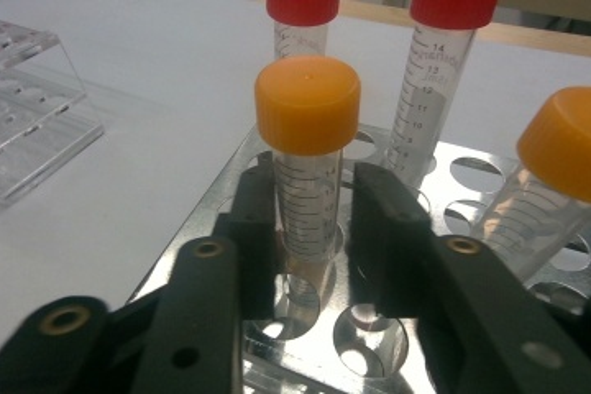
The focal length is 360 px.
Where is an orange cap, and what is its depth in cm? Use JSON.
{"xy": [577, 143], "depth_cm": 5.7}
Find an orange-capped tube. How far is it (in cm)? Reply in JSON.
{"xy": [307, 86], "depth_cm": 6.0}
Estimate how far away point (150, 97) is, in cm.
28.7
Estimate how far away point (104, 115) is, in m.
0.272
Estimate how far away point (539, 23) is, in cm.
187.7
